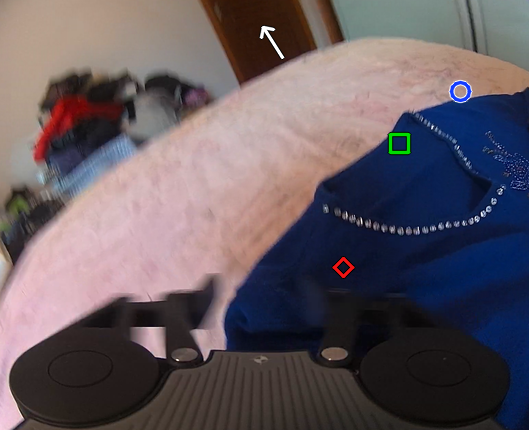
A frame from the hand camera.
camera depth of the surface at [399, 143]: 22.0 cm
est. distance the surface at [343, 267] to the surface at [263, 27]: 247.3 cm
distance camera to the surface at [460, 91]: 26.1 cm
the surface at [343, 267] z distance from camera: 15.1 cm
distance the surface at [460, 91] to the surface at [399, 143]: 19.7 cm
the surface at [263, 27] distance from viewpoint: 189.8 cm
